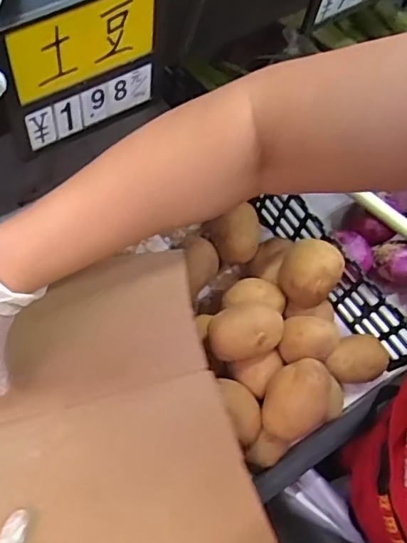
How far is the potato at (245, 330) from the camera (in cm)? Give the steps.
Edges: (207, 334), (282, 334)
True size ≈ 9.2 cm
Size in pixels = 282 − 207 = 75 px
Focal length ≈ 510 px
Distance = focal length × true size ÷ size in pixels = 510 × 9.2 ÷ 75 = 62.6 cm
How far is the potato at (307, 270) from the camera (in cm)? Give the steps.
Edges: (309, 239), (309, 309)
True size ≈ 9.0 cm
Size in pixels = 309 − 239 = 70 px
Distance = focal length × true size ÷ size in pixels = 510 × 9.0 ÷ 70 = 65.6 cm
